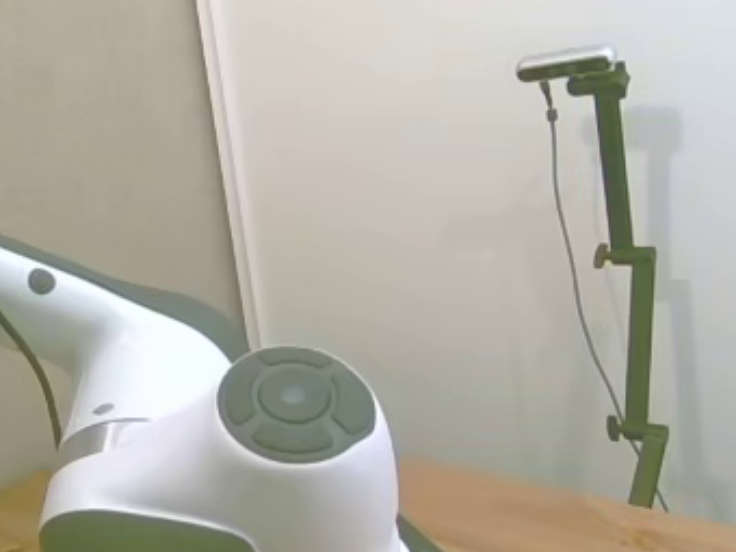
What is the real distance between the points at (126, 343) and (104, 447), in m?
0.07
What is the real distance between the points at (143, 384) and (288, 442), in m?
0.11
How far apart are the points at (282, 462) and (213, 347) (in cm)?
12.6
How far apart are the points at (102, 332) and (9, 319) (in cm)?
4.9
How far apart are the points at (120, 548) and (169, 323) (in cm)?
13.2
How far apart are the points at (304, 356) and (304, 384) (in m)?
0.02
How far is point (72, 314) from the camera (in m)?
0.46
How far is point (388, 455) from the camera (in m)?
0.40
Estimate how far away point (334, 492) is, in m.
0.37
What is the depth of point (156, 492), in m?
0.39
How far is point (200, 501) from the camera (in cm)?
38.6
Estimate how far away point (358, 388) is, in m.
0.39
